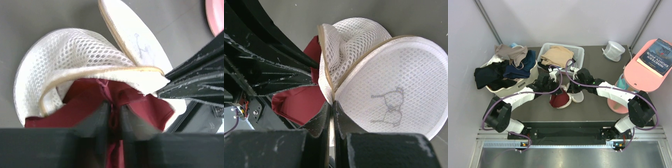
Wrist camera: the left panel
**Report the point-to-point distance between the point at (202, 113) and the laundry bag @ (77, 56). Report lengths in millimeters. Answer in JSON.**
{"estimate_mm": 368}

**Are the camera and the laundry bag @ (77, 56) separated by more than 55 mm? Answer in JSON.**
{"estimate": true}

**Given the point at (5, 38) and the point at (109, 49), return the one farther from the camera. Answer in JSON.**
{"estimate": "point at (5, 38)"}

